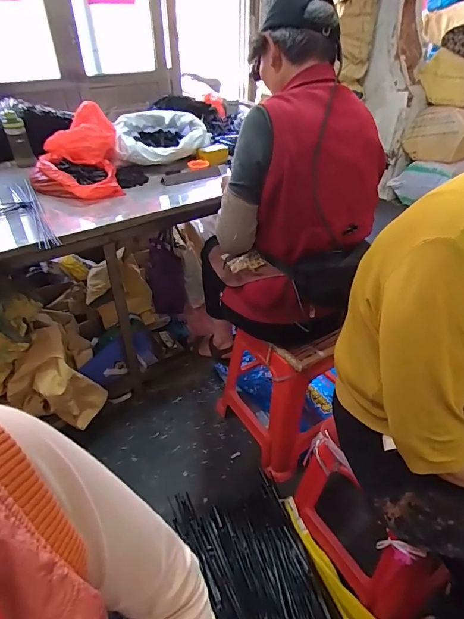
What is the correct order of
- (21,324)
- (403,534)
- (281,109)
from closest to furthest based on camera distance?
(403,534), (281,109), (21,324)

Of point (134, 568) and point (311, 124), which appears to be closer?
point (134, 568)

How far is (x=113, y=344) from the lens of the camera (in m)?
1.396

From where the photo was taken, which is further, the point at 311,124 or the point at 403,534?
the point at 311,124

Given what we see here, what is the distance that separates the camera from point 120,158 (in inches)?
52.83

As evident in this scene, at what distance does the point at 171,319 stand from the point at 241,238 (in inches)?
34.24

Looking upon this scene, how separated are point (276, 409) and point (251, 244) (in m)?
0.535

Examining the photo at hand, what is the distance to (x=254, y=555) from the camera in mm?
1008

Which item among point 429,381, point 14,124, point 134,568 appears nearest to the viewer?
point 134,568

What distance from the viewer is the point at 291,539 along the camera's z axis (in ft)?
3.463

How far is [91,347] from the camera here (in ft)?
4.426

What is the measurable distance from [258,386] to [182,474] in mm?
438

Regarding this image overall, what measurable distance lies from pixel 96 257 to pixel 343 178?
1.411 m

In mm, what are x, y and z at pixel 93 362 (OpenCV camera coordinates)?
(-488, 185, 1341)

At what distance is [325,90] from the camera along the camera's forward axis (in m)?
0.781

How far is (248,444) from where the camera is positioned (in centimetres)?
131.8

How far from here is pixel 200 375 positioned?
1554mm

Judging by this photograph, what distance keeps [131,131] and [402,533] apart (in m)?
1.478

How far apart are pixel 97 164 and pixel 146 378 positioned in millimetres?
794

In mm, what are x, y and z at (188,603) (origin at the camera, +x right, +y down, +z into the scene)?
(-43, 289, 376)

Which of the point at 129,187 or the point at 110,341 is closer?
the point at 129,187

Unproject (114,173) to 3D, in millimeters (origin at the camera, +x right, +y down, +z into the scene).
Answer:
(-385, -445, 1249)

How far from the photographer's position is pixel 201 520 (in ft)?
3.470
